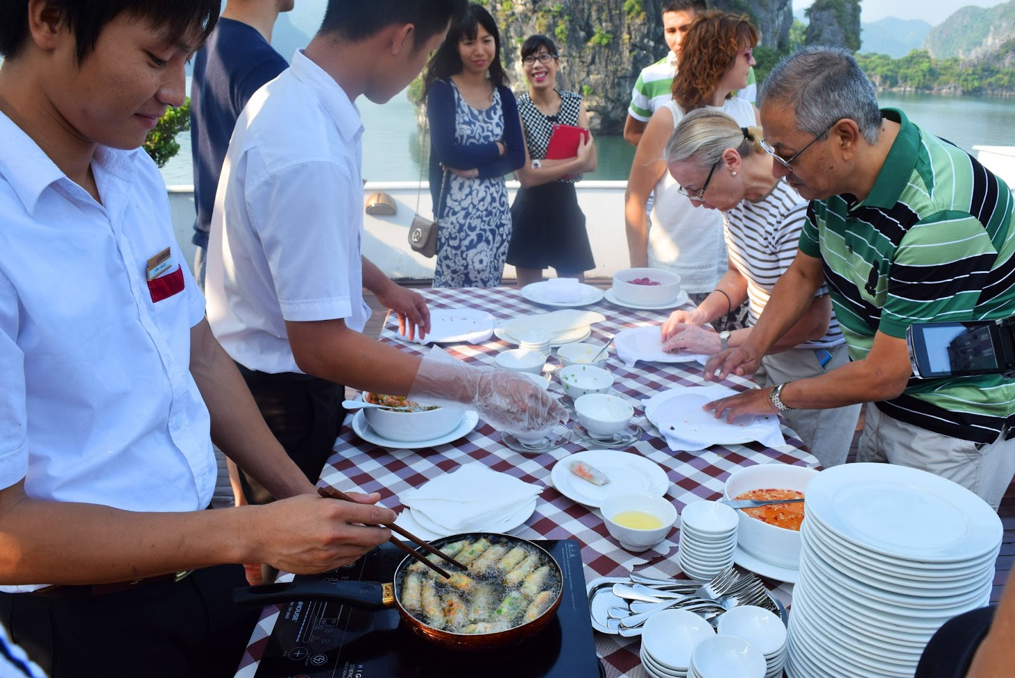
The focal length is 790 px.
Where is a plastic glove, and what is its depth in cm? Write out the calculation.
Pixel: (486, 395)
Endpoints: (417, 372), (566, 421)
Size in the image = √((566 − 417)² + (421 − 372)²) = 157 px
Real size ≈ 26.6 cm
Depth = focal length × real size / size in the image = 790 × 26.6 / 157 = 133.8 cm
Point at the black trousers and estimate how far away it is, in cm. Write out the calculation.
Pixel: (295, 420)
Endpoints: (272, 501), (302, 374)
Size in the image = √((302 − 272)² + (501 − 374)²) = 130 px
Real size ≈ 25.1 cm
Depth = focal length × real size / size in the image = 790 × 25.1 / 130 = 152.5 cm
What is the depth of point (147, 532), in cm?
85.3
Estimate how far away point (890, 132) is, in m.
1.36
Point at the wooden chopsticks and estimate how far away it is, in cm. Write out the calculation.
Pixel: (404, 533)
Endpoints: (318, 487), (464, 569)
Size in the image = √((464 − 318)² + (569 − 487)²) = 167 px
Real size ≈ 20.9 cm
Depth = focal length × real size / size in the image = 790 × 20.9 / 167 = 98.9 cm
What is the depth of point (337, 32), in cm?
133.2
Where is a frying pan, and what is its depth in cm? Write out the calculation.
Pixel: (391, 599)
Endpoints: (233, 593), (558, 602)
Size in the image = √((558 − 233)² + (602 − 593)²) = 325 px
Real size ≈ 36.8 cm
Depth = focal length × real size / size in the image = 790 × 36.8 / 325 = 89.5 cm
